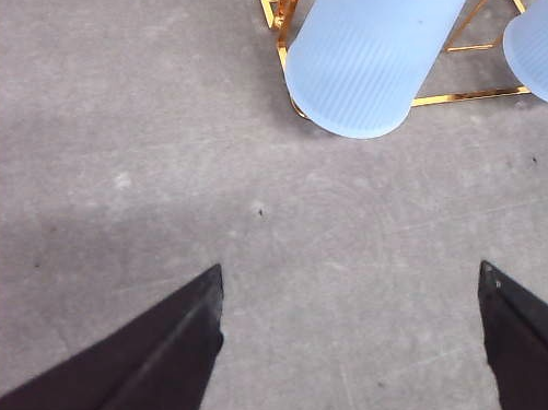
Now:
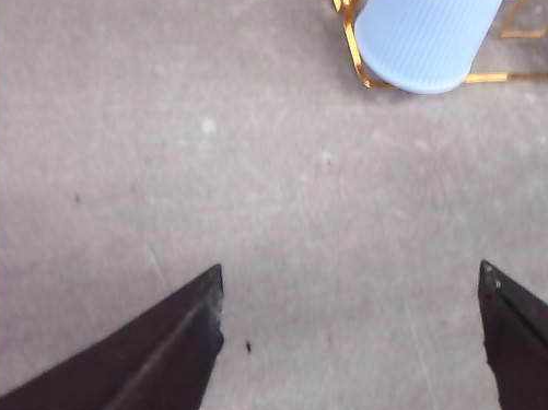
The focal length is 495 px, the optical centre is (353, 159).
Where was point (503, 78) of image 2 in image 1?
[448, 98]
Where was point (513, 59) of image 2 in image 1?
[459, 75]
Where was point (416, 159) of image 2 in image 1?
[355, 200]
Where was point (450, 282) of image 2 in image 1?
[388, 338]
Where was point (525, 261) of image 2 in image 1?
[465, 306]
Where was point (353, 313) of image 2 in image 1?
[287, 384]
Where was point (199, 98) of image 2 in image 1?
[111, 147]
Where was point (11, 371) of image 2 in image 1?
out of view
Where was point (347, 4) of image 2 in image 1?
[279, 24]
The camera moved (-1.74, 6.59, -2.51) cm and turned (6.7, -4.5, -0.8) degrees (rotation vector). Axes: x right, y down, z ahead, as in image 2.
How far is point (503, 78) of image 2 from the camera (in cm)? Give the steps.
In image 1: (448, 98)
Lens distortion: small
Without the rotation = (448, 98) rotated by (-6.7, 4.5, 0.8) degrees = (489, 157)
Parallax in y = 157 - 78 = 79 px
Pixels from centre = 157 - 159 = -2 px
Depth = (focal length · move down - pixels from centre · move ahead) / parallax = (495 · 6.59 - (-2) · (-2.51)) / 79 = (3262.05 - 5.02) / 79 = 3257.03 / 79 = 41.2 cm
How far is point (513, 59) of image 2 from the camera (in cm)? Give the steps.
In image 1: (459, 75)
Lens distortion: small
Without the rotation = (459, 75) rotated by (-6.7, 4.5, 0.8) degrees = (500, 134)
Parallax in y = 134 - 59 = 75 px
Pixels from centre = 134 - 159 = -25 px
Depth = (focal length · move down - pixels from centre · move ahead) / parallax = (495 · 6.59 - (-25) · (-2.51)) / 75 = (3262.05 - 62.75) / 75 = 3199.3 / 75 = 42.7 cm
